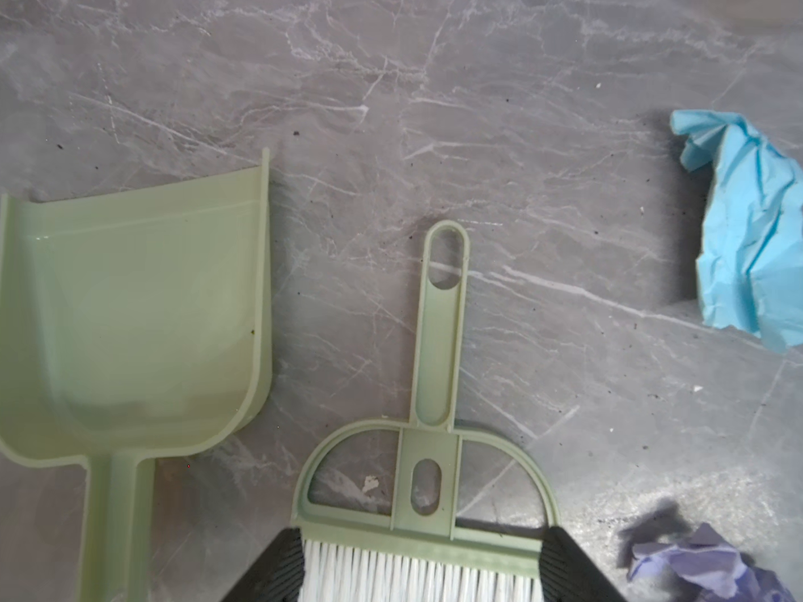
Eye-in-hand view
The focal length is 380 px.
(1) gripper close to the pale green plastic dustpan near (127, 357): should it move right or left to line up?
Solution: left
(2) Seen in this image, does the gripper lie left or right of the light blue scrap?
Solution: left
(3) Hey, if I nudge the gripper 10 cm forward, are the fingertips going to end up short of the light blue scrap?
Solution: no
